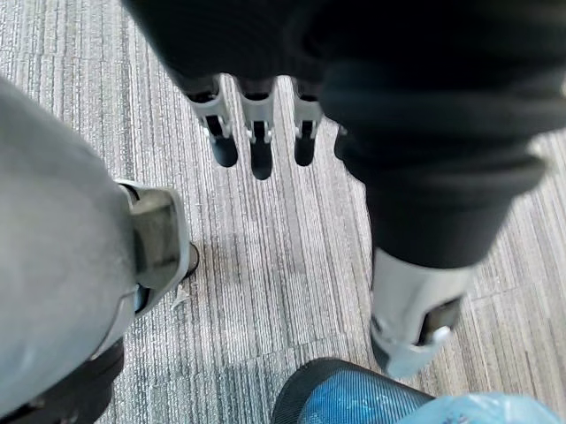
what depth is the spot at pixel (248, 390) at
Round it. Tell me briefly.
Its depth is about 38 centimeters.
what depth is the spot at pixel (52, 254) at
Round it. Tell me briefly.
Its depth is about 7 centimeters.
what depth is the spot at pixel (172, 263) at
Round it. Tell me briefly.
Its depth is about 10 centimeters.
what depth is the spot at pixel (365, 280) at
Round it. Tell me briefly.
Its depth is about 49 centimeters.
what depth is the spot at pixel (87, 275) at
Round it. Tell me briefly.
Its depth is about 8 centimeters.
what depth is the spot at pixel (12, 69) at
Round it. Tell me briefly.
Its depth is about 35 centimeters.
What's the camera depth reading for the spot at pixel (380, 388)? Round it. Tell me briefly.
29 centimeters from the camera.
